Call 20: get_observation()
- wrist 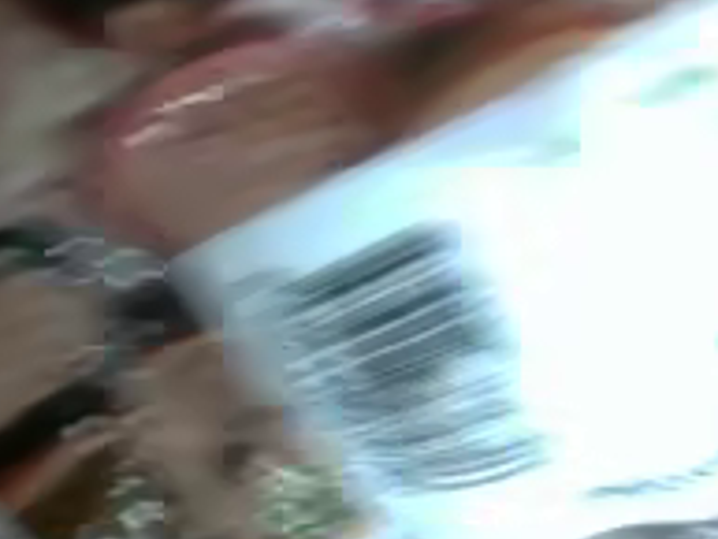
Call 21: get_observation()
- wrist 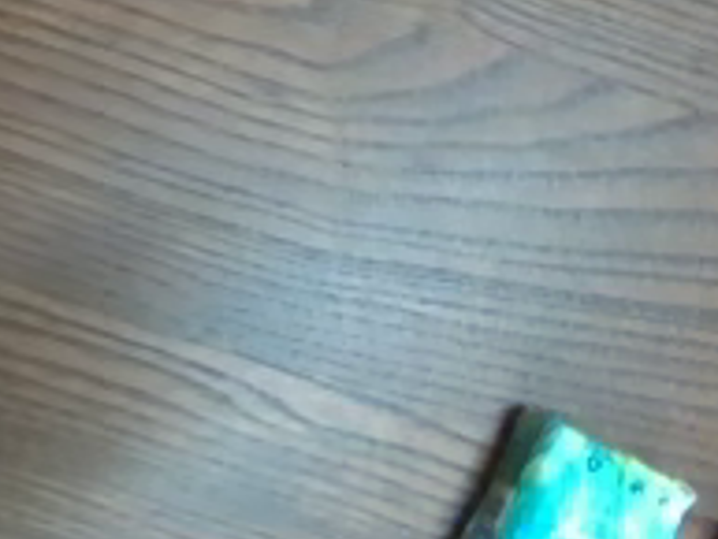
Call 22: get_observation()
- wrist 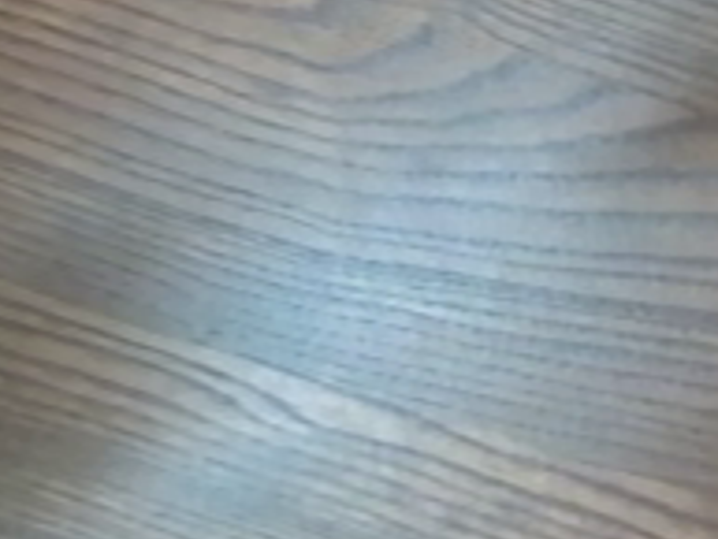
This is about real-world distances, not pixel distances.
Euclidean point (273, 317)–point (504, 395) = 8 centimeters
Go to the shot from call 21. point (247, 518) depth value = 39 centimeters
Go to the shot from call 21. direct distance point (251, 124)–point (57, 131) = 6 centimeters
